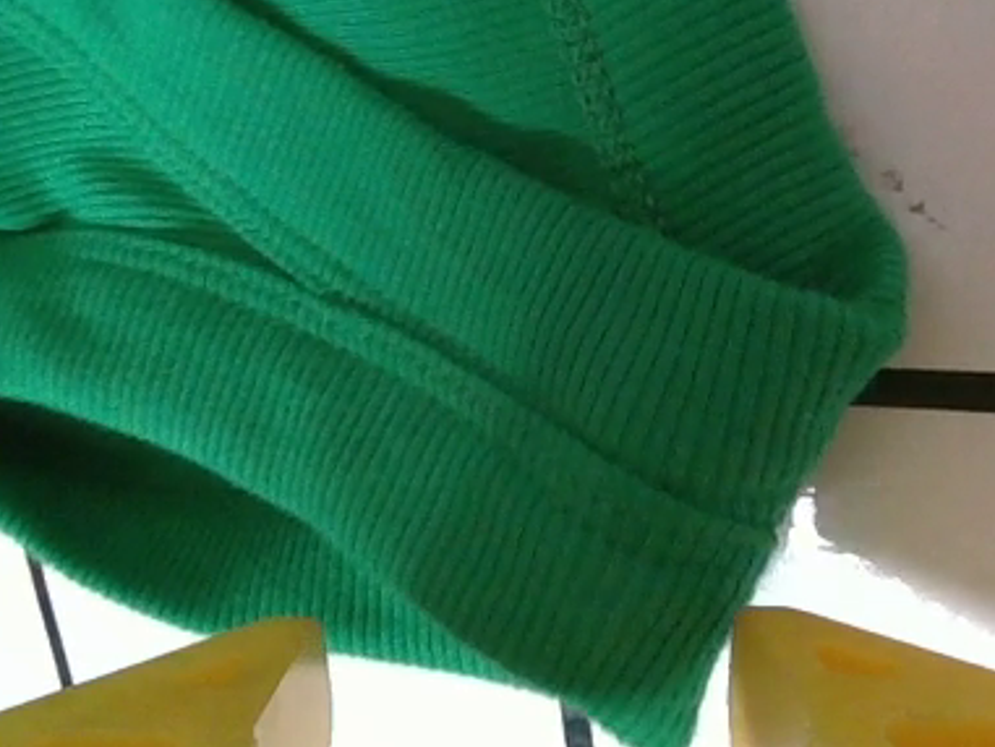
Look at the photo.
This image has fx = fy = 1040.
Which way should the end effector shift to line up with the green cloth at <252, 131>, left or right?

Left

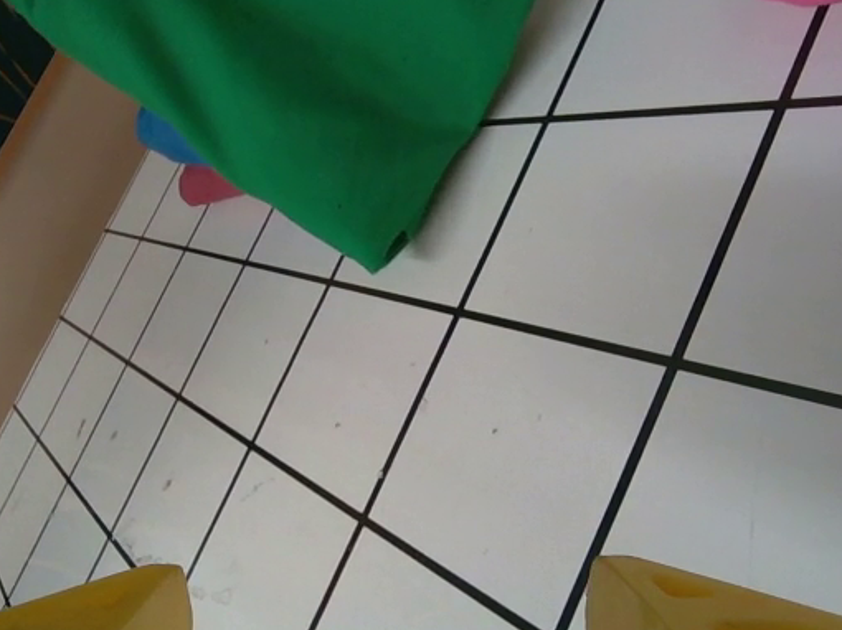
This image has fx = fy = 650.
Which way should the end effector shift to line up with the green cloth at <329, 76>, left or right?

Left

